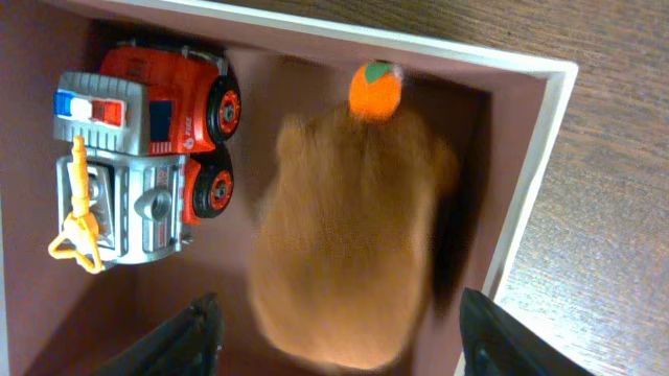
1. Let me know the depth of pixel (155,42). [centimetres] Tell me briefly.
About 15 cm from the camera.
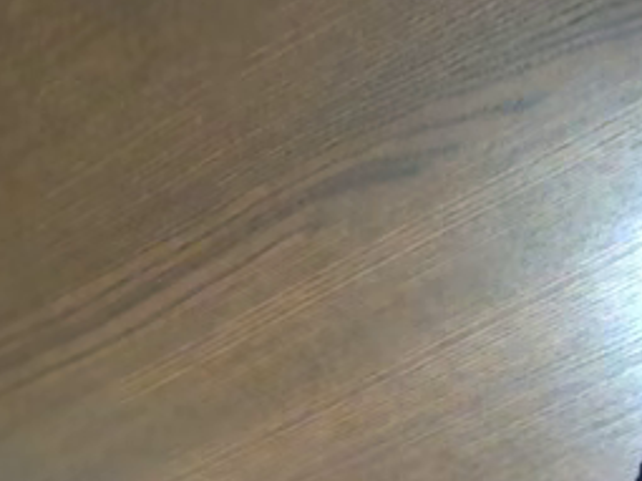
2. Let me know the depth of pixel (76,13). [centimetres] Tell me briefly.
About 30 cm from the camera.
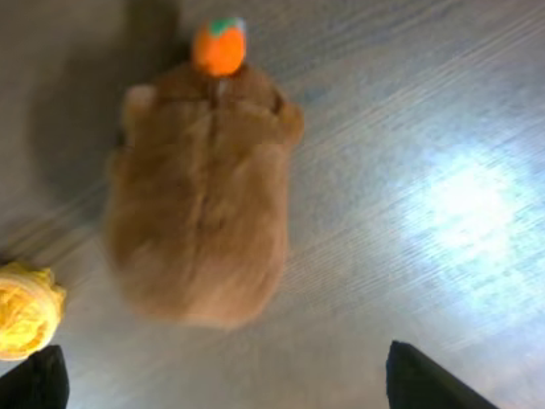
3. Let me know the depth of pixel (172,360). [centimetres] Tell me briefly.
About 27 cm from the camera.
